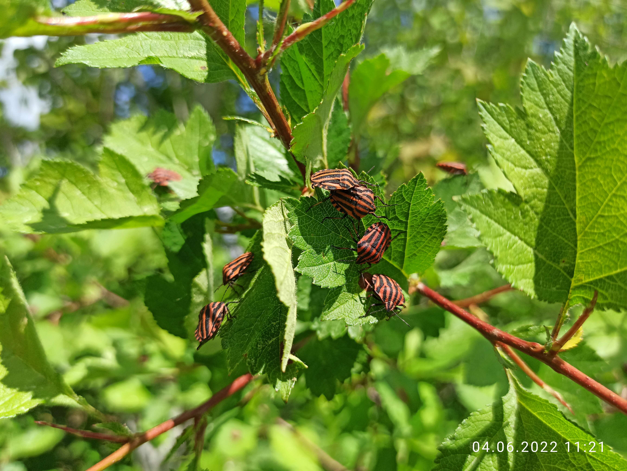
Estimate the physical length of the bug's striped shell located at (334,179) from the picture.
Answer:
1.1 cm.
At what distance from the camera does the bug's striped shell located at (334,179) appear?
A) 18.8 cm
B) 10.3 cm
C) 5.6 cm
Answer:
B
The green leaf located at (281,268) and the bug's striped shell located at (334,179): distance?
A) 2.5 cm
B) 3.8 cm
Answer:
A
